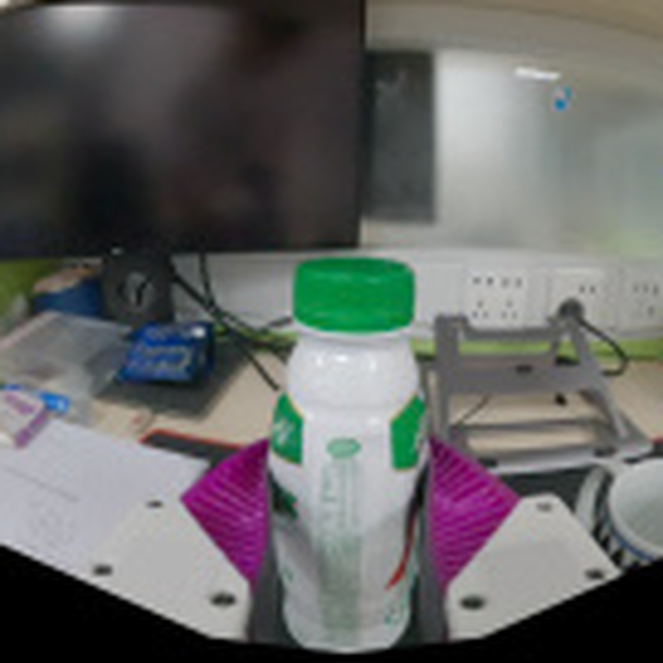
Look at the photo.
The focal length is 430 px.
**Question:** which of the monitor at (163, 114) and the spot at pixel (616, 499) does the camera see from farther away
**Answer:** monitor at (163, 114)

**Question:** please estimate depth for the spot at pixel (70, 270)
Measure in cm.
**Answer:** 57.1

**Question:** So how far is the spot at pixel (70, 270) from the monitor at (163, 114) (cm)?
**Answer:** 32.1

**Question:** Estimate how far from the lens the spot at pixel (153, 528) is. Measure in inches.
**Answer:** 3.4

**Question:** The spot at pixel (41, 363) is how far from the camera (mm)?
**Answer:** 371

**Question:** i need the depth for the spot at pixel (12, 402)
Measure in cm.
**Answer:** 34.4

